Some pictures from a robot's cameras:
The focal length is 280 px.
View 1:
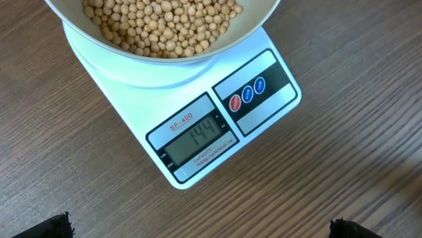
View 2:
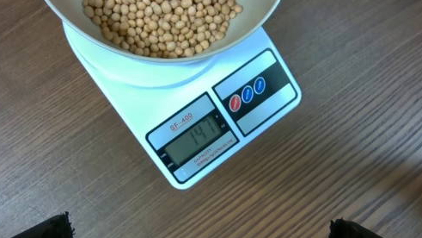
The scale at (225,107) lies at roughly 10.1 inches from the camera.
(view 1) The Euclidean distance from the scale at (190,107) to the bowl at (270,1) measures 4.2 inches.
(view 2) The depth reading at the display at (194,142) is 9.9 inches.
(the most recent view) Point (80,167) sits 9.8 inches from the camera.
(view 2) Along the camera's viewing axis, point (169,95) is 9.6 inches out.
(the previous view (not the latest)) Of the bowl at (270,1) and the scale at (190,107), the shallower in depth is the bowl.
